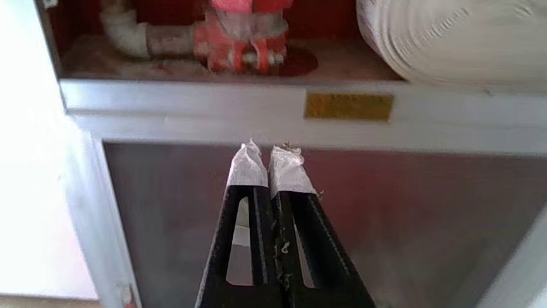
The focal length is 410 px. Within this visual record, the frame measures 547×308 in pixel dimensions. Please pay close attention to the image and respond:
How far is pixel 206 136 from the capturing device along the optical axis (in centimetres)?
46.5

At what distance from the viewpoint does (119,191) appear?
0.521 m

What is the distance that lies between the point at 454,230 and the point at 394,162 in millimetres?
153

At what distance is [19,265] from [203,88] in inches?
33.08

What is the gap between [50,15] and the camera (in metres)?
0.402

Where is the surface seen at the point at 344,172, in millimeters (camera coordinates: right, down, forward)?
(84, 22, 503)

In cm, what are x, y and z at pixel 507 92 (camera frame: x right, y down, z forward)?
(23.8, -6.3, 44.9)

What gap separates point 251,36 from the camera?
0.451 metres

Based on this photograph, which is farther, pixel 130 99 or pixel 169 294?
pixel 169 294

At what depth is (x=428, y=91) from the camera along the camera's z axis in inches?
17.35

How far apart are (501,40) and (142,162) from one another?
41.2 centimetres

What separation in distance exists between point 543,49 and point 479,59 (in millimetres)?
59

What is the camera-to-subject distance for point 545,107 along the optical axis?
0.451 m

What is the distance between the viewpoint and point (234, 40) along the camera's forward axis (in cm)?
45.1

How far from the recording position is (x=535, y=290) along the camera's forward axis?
631mm

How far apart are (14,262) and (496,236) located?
1022 millimetres

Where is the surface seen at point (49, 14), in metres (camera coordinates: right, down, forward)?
(-0.224, -0.140, 0.399)

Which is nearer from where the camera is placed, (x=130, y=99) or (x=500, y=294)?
(x=130, y=99)

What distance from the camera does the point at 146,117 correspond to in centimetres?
45.1

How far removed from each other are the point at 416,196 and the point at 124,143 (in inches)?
14.25

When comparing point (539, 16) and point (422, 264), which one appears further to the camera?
point (422, 264)
